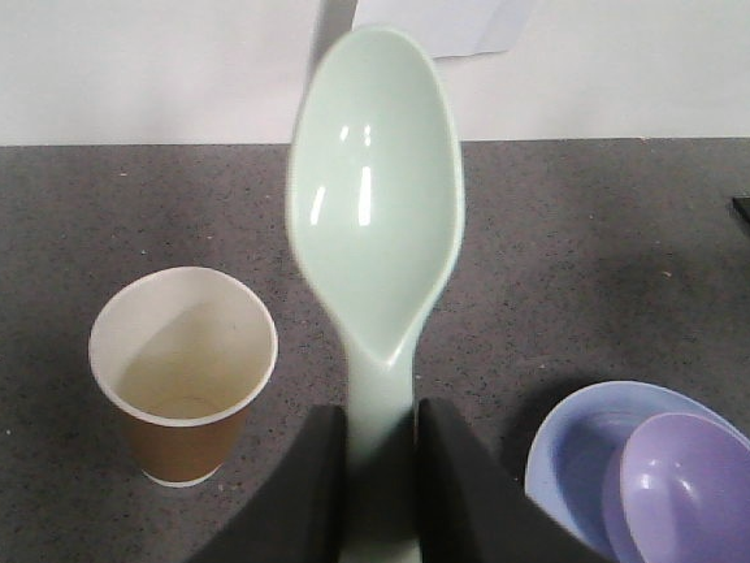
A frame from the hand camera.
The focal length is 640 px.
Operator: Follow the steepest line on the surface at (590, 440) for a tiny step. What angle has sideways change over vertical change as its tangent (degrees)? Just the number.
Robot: 72
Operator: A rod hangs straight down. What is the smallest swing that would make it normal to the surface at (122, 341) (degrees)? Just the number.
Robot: 79
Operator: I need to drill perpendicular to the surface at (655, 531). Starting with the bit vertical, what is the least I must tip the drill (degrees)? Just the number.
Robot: 3
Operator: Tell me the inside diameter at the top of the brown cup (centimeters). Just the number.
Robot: 8.1
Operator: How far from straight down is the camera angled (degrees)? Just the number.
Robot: 39
